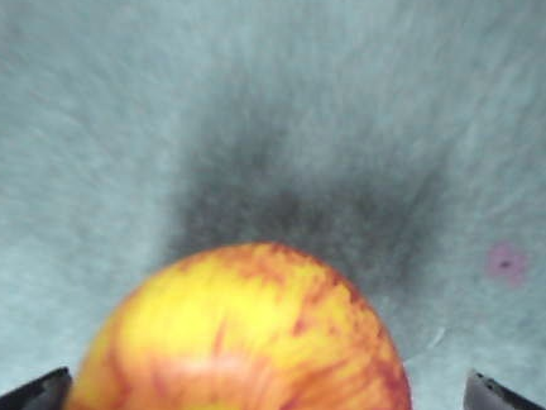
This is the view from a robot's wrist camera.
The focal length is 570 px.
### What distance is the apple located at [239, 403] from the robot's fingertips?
3.4 cm.

